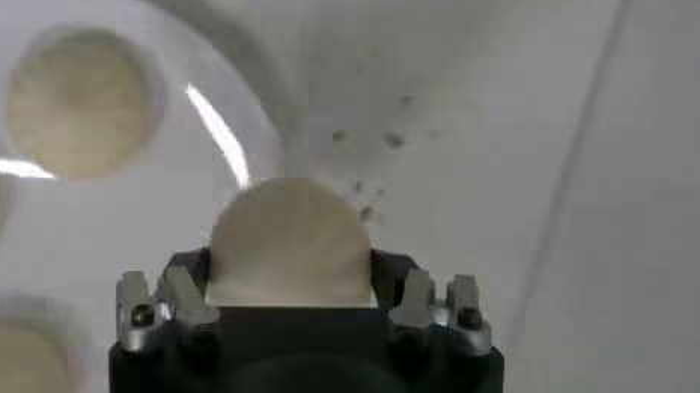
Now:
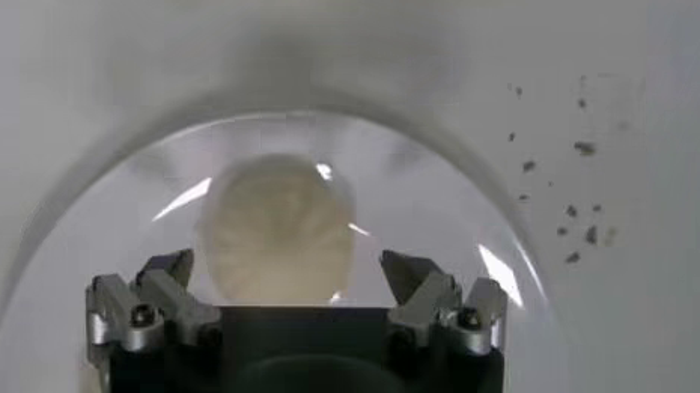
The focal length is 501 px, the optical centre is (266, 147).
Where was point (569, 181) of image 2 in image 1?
[369, 162]
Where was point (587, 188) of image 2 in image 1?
[381, 174]
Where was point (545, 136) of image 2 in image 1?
[365, 117]
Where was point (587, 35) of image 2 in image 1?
[438, 46]
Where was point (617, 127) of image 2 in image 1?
[428, 133]
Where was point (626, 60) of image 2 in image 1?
[461, 81]
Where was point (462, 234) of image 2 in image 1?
[251, 167]
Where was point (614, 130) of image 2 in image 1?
[425, 135]
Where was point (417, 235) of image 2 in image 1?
[213, 155]
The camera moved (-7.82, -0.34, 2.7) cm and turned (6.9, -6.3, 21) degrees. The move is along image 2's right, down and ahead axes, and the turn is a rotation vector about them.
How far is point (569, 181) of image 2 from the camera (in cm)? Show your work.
Match in image 1: (369, 162)
Lens distortion: small
Without the rotation = (369, 162) rotated by (-6.9, 6.3, -21) degrees = (437, 173)
Parallax in x = 437 − 569 = -132 px
Pixels from centre = 437 − 266 = 171 px
Depth = (focal length × move right − pixels from centre × move ahead) ÷ parallax = (501 × (-7.82) − 171 × 2.7) ÷ (-132) = (-3917.82 − 461.7) ÷ (-132) = -4379.52 ÷ (-132) = 33.2 cm
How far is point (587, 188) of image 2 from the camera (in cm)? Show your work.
Match in image 1: (381, 174)
Lens distortion: small
Without the rotation = (381, 174) rotated by (-6.9, 6.3, -21) degrees = (454, 180)
Parallax in x = 454 − 587 = -133 px
Pixels from centre = 454 − 266 = 188 px
Depth = (focal length × move right − pixels from centre × move ahead) ÷ parallax = (501 × (-7.82) − 188 × 2.7) ÷ (-133) = (-3917.82 − 507.6) ÷ (-133) = -4425.42 ÷ (-133) = 33.3 cm
